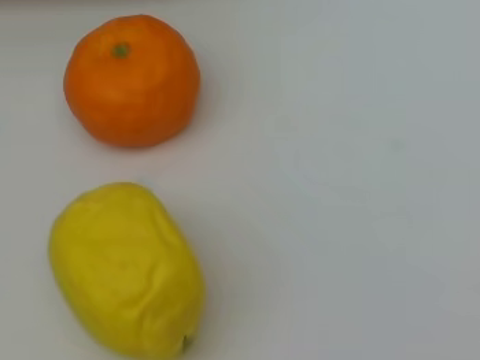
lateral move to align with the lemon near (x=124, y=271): 4.7 cm left
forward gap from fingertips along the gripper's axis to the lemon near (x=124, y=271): 18.7 cm
